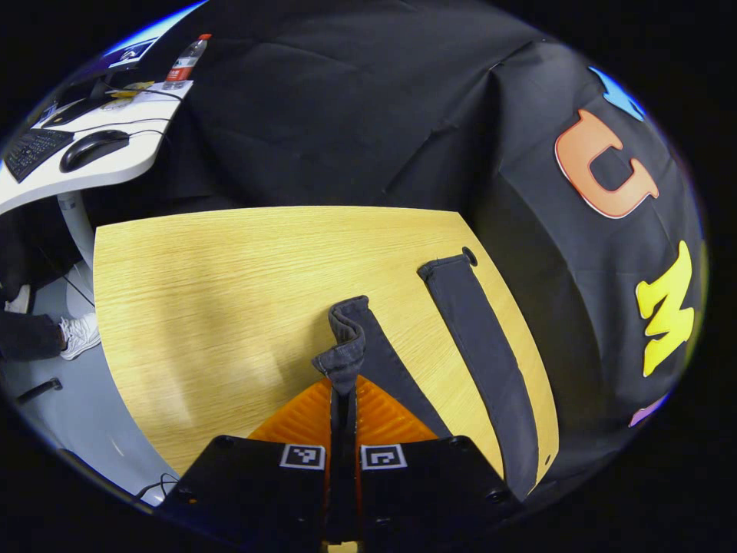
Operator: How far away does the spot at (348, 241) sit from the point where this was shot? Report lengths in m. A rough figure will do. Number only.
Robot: 0.31
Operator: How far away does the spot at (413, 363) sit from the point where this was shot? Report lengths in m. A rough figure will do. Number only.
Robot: 0.27
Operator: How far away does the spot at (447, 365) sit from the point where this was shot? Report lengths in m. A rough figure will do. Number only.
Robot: 0.30
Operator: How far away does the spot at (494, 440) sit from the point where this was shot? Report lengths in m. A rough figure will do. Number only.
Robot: 0.28
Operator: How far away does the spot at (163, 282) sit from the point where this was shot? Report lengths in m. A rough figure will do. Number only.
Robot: 0.15
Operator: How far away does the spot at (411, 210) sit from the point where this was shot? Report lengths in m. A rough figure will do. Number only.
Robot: 0.48
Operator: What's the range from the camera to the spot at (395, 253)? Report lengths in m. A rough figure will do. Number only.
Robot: 0.36
